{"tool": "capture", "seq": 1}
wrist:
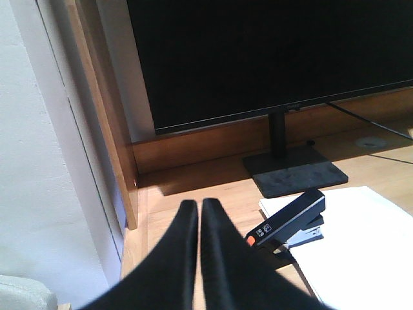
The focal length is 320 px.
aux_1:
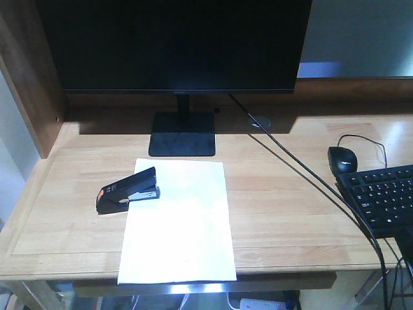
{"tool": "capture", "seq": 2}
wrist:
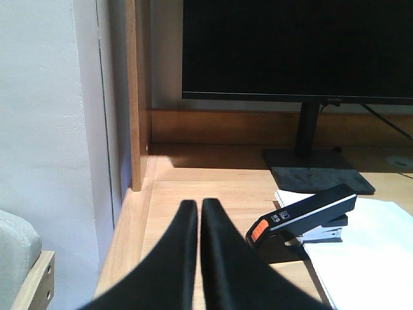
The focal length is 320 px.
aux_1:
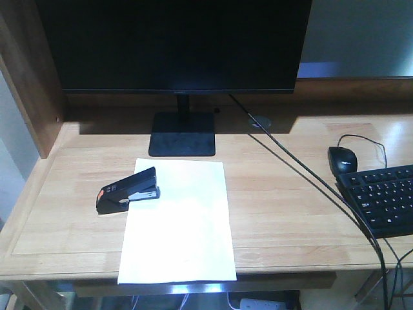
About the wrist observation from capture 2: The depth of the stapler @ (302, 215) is 0.40 metres.
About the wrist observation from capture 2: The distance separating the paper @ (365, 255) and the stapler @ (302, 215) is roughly 0.09 metres.
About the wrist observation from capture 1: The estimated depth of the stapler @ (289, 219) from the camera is 0.44 metres.
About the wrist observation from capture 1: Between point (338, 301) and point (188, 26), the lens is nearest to point (338, 301).
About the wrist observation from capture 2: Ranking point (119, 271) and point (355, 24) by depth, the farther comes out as point (355, 24).
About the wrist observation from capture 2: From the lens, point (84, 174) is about 0.54 metres away.
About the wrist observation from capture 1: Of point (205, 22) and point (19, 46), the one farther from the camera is point (205, 22).
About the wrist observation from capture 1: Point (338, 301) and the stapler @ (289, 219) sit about 0.11 metres from each other.
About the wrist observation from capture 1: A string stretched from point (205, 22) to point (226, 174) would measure 0.33 metres.
